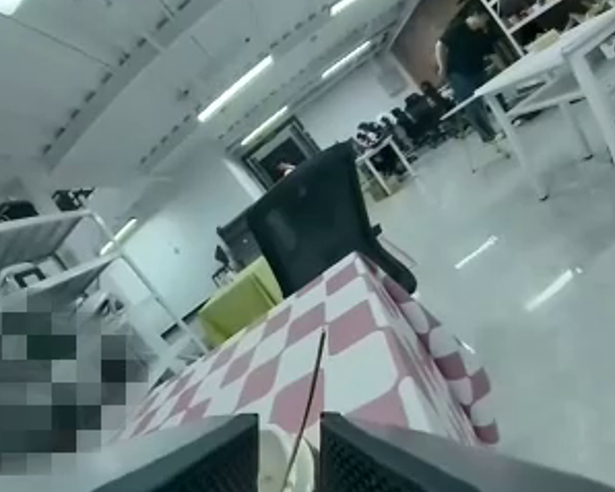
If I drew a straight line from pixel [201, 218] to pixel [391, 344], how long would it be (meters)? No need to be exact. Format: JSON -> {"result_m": 4.6}
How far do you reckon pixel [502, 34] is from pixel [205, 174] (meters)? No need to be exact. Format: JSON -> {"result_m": 4.8}
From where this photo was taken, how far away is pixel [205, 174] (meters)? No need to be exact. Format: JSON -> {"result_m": 4.5}
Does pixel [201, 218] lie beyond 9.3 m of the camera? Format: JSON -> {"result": false}
